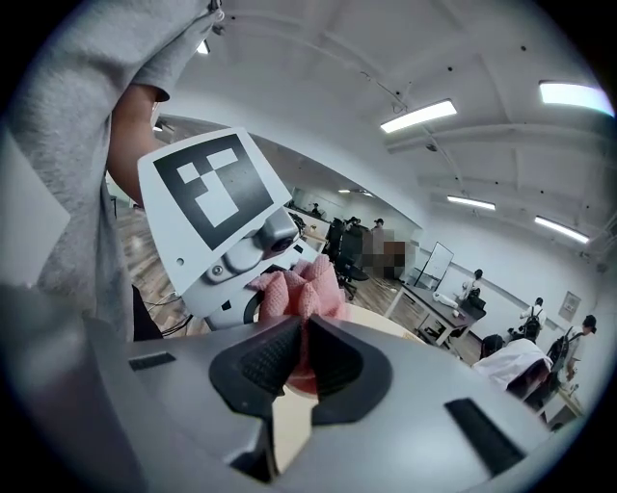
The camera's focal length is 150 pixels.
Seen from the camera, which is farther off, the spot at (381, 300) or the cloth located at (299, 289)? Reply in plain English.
Depth comparison of the spot at (381, 300) and the cloth located at (299, 289): the farther is the spot at (381, 300).

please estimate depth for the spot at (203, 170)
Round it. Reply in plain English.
Measured from the camera, the spot at (203, 170) is 0.07 metres away.

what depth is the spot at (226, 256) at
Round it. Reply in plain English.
Looking through the camera, the spot at (226, 256) is about 0.10 metres away.

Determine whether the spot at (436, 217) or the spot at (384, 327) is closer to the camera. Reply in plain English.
Of the spot at (436, 217) and the spot at (384, 327), the lower depth value goes to the spot at (384, 327).

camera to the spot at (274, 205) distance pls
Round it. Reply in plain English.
The camera is separated from the spot at (274, 205) by 0.11 metres.

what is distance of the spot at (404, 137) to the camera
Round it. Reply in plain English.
The camera sees the spot at (404, 137) at a depth of 2.44 metres.

